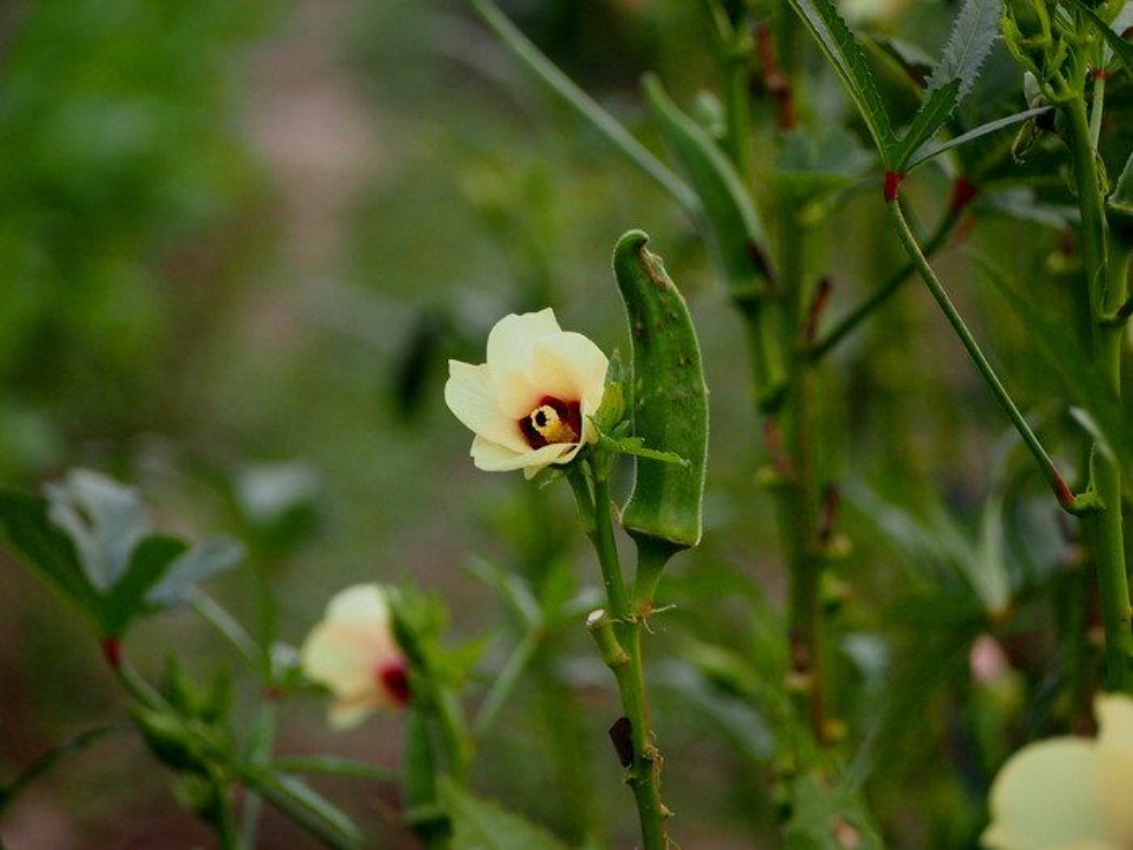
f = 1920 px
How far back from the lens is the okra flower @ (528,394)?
78.5 centimeters from the camera.
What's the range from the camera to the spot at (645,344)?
It's roughly 80.1 centimeters from the lens.
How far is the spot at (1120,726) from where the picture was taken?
I'd estimate 64.8 centimeters.
